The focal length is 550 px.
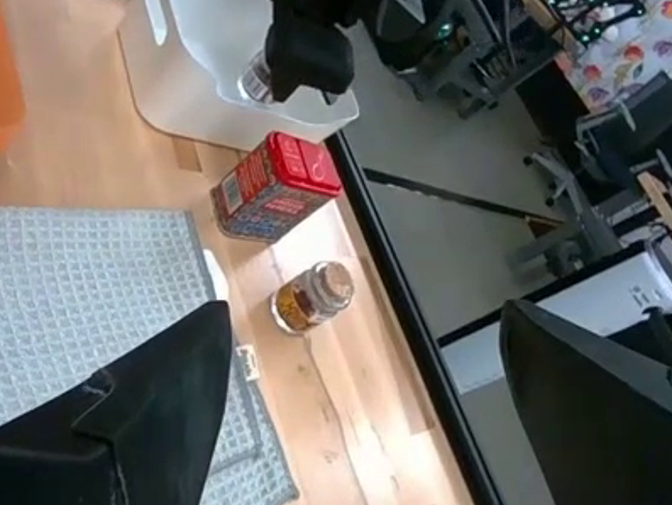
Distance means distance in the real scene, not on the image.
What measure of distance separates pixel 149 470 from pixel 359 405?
397mm

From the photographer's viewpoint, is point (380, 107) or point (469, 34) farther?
point (469, 34)

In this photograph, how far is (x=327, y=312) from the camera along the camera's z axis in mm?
414

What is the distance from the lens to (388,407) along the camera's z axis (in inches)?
18.62

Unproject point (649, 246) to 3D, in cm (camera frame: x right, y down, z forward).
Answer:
(69.4, -1.4, 122.9)

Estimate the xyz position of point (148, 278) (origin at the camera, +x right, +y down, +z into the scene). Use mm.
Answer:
(-123, 17, 359)

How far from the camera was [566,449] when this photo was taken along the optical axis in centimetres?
8.6

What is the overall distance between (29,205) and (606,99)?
423.1cm

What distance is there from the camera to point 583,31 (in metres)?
3.540

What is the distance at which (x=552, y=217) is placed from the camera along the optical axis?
411.8cm

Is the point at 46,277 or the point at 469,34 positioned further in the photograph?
the point at 469,34

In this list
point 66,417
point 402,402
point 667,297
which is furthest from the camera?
point 667,297

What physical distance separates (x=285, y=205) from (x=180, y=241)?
3.36 inches

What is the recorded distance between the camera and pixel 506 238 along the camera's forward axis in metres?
3.355

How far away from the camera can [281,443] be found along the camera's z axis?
1.238ft

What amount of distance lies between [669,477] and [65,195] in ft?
1.182

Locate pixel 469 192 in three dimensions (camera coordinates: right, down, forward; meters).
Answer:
(0.793, -0.359, 3.291)

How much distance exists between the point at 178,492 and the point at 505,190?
3.907 m

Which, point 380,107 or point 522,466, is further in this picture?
point 380,107

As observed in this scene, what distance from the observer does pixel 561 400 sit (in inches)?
3.44

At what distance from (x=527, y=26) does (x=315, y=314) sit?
3399 millimetres

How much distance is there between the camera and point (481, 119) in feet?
13.788

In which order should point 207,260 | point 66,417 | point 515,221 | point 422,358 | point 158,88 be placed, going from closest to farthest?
1. point 66,417
2. point 207,260
3. point 158,88
4. point 422,358
5. point 515,221
